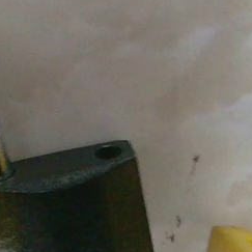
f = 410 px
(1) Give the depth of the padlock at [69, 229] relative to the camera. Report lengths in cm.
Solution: 8.1 cm
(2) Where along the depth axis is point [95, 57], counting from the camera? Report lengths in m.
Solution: 0.082 m
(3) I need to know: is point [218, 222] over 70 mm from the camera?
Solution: yes
